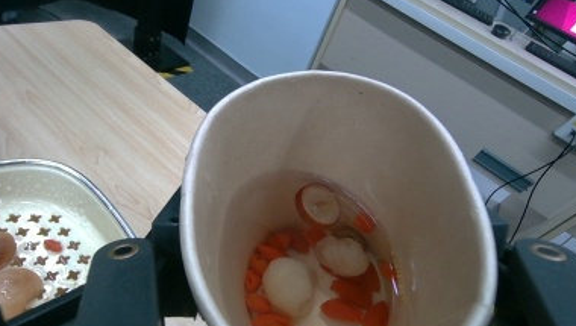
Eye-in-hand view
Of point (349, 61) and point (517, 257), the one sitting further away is point (349, 61).
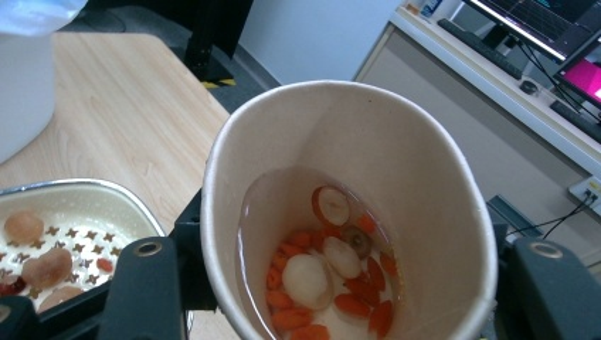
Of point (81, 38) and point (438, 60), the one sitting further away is point (438, 60).
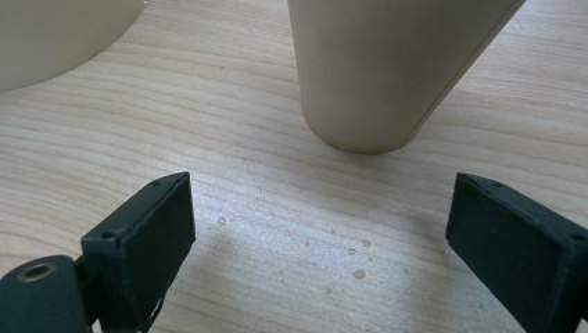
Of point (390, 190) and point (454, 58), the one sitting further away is point (390, 190).
